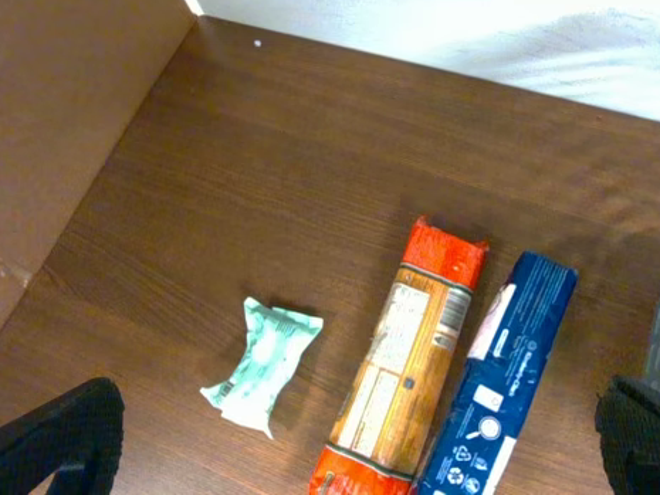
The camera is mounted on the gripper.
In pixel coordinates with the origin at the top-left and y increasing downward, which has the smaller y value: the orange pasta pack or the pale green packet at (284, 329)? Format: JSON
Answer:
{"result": "the pale green packet"}
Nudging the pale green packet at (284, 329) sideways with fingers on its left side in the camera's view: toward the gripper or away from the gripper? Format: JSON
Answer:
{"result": "toward the gripper"}
